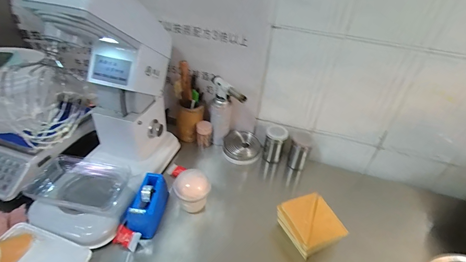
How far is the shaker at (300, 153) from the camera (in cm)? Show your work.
Edge pixels: (303, 132), (296, 170)
True size ~ 12.7 cm
Apparent size = sqrt((303 - 296)**2 + (170 - 132)**2) = 39 px
Focal length ~ 270 px
Distance = focal length * true size / apparent size = 270 * 12.7 / 39 = 87.9 cm
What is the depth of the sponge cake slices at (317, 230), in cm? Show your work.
Edge pixels: (292, 198), (326, 247)
True size ~ 14.6 cm
Apparent size = sqrt((326 - 292)**2 + (247 - 198)**2) = 60 px
Distance = focal length * true size / apparent size = 270 * 14.6 / 60 = 65.7 cm
